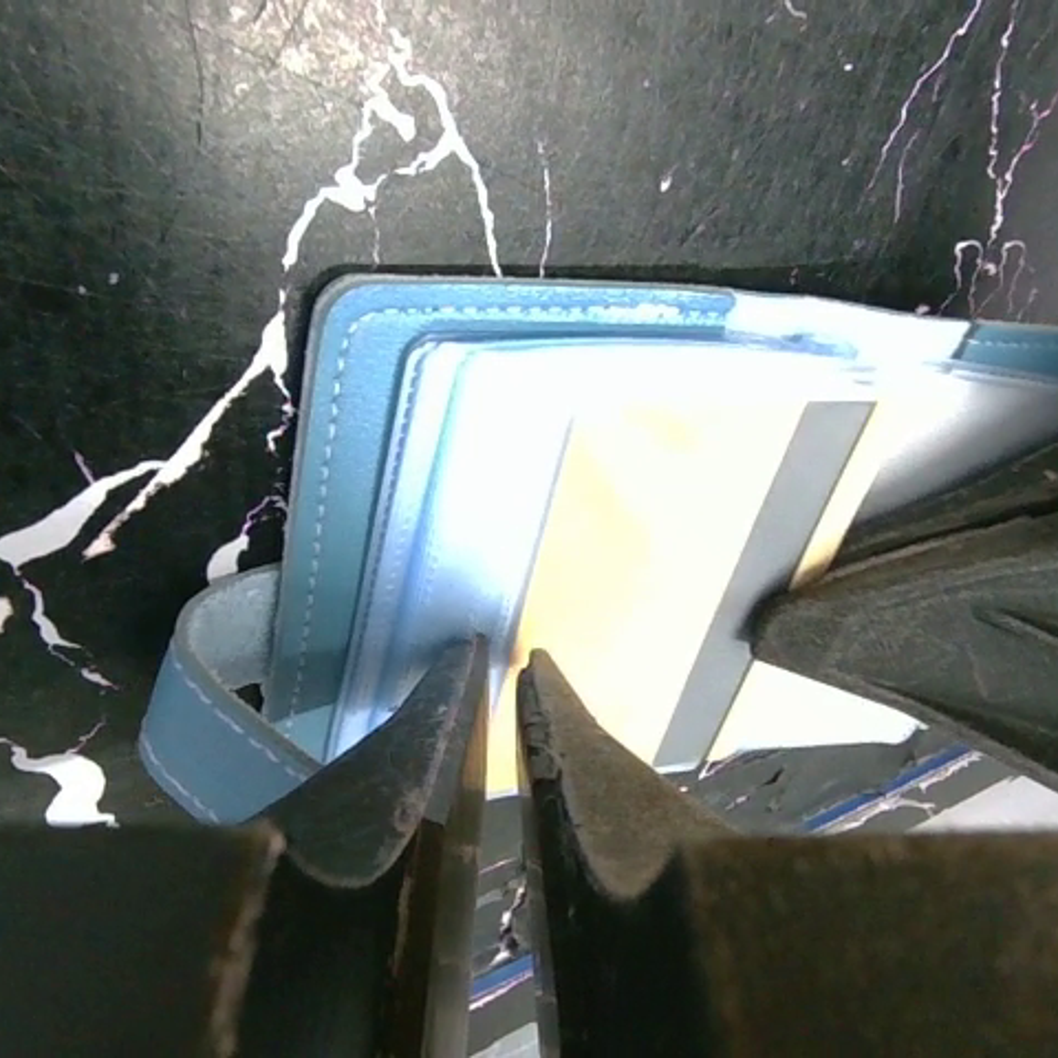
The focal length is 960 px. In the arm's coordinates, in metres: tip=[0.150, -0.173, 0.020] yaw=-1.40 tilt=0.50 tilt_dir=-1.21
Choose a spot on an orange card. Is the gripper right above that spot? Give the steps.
Orange card: pixel (629, 552)
Going straight down, the gripper lands at: (468, 613)
Gap right in the picture ≈ 0.023 m
Gap up in the picture ≈ 0.012 m
Picture right, in the arm's axes = (cos(yaw), sin(yaw)) = (cos(-1.40), sin(-1.40)) = (0.170, -0.985)
Picture up, in the arm's axes = (-sin(yaw), cos(yaw)) = (0.985, 0.170)
Move = gap right · picture right + gap up · picture up = 0.023 · (0.170, -0.985) + 0.012 · (0.985, 0.170) = (0.016, -0.021) m
New position = tip + move = (0.150, -0.173) + (0.016, -0.021) = (0.166, -0.194) m
Length of the move = √(0.016² + (-0.021)²) = 0.026 m
Lined up (within 0.02 m)? 0.026 ≥ 0.02, so no
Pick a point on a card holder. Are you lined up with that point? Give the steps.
Card holder: pixel (353, 441)
Going straight down, the gripper lands at: (468, 613)
Gap right in the picture ≈ -0.017 m
Gap up in the picture ≈ 0.045 m
Picture right, in the arm's axes = (cos(yaw), sin(yaw)) = (cos(-1.40), sin(-1.40)) = (0.170, -0.985)
Picture up, in the arm's axes = (-sin(yaw), cos(yaw)) = (0.985, 0.170)
Move = gap right · picture right + gap up · picture up = -0.017 · (0.170, -0.985) + 0.045 · (0.985, 0.170) = (0.041, 0.024) m
New position = tip + move = (0.150, -0.173) + (0.041, 0.024) = (0.191, -0.149) m
Length of the move = √(0.041² + 0.024²) = 0.048 m
Lined up (within 0.02 m)? 0.048 ≥ 0.02, so no
